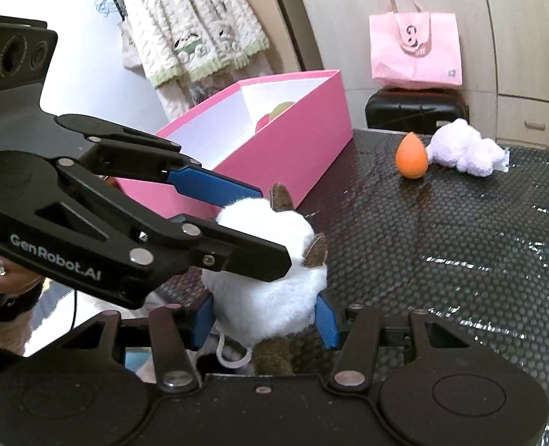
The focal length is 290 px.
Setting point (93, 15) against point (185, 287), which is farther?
point (93, 15)

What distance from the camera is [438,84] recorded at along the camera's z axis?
2.478ft

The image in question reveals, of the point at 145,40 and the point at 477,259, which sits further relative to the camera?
the point at 145,40

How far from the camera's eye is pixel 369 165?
36.7 cm

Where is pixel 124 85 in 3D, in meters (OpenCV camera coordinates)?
(-0.840, -0.789, 1.353)

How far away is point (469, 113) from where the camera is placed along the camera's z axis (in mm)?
885

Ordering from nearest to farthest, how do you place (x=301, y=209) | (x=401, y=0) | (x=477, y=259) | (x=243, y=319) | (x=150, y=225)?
(x=150, y=225), (x=243, y=319), (x=477, y=259), (x=301, y=209), (x=401, y=0)

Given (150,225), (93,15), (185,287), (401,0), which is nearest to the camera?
(150,225)

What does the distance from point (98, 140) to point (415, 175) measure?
0.311m

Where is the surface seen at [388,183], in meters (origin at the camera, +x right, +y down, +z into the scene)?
(0.136, -0.048, 0.327)

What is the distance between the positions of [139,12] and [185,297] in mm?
1077

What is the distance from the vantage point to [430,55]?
0.721 metres

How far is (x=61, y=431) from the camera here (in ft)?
0.098

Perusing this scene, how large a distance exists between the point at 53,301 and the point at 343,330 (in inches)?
39.52

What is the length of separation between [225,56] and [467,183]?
3.564 ft

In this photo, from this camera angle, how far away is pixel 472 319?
17.3 centimetres

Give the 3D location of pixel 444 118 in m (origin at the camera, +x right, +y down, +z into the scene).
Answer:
(0.538, -0.330, 0.760)

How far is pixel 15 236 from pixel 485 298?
0.914ft

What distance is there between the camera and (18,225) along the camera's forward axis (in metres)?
0.060

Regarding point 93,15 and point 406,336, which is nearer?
point 406,336

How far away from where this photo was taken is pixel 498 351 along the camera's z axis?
0.478 feet

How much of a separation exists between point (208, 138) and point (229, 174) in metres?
0.251

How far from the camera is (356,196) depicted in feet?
1.073
